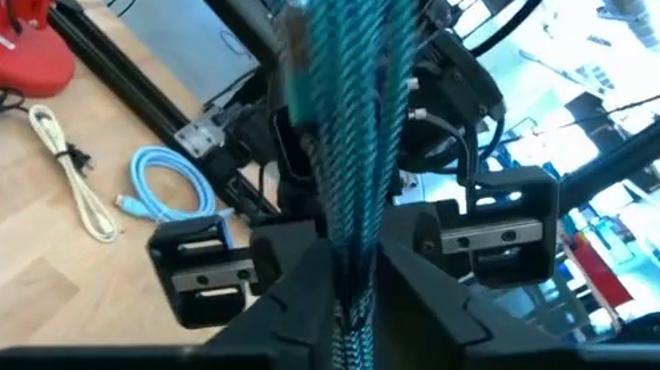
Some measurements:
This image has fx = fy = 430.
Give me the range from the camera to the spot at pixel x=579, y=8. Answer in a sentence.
The spot at pixel x=579, y=8 has a depth from the camera of 4191 millimetres.
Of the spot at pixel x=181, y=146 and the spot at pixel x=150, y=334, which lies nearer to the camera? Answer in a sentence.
Of the spot at pixel x=181, y=146 and the spot at pixel x=150, y=334, nearest the camera position is the spot at pixel x=150, y=334.
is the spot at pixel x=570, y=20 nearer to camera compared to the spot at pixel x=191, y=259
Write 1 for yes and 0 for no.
0
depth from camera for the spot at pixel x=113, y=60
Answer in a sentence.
The spot at pixel x=113, y=60 appears at a camera distance of 650 millimetres.
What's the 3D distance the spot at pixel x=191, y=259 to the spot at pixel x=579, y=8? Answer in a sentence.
A string stretched from the spot at pixel x=191, y=259 to the spot at pixel x=579, y=8 would measure 5006 millimetres.
